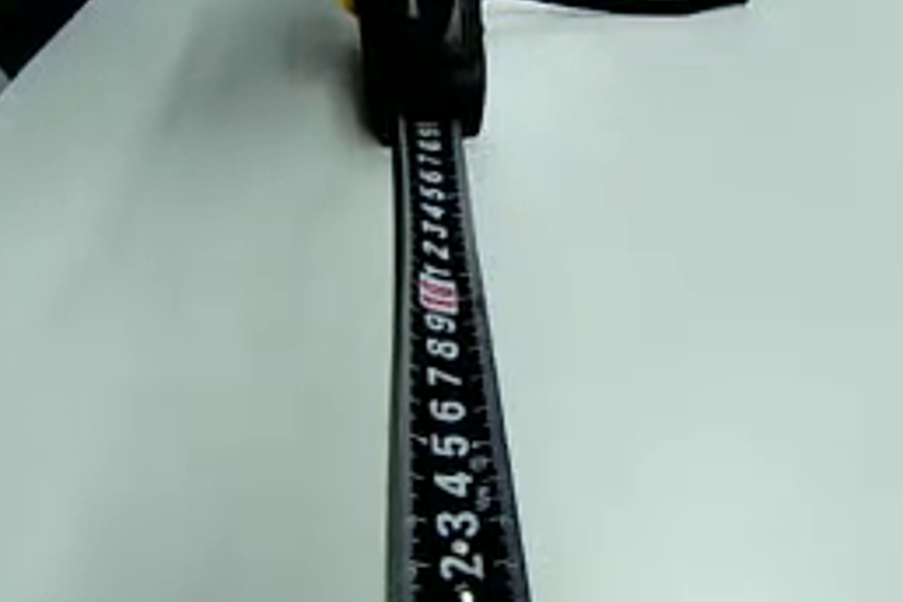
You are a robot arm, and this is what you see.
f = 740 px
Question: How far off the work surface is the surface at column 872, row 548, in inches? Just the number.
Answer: 0.0

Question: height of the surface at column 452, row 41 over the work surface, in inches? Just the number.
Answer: 1.5

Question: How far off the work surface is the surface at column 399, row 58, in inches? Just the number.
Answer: 1.3

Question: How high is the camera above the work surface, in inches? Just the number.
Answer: 5.6

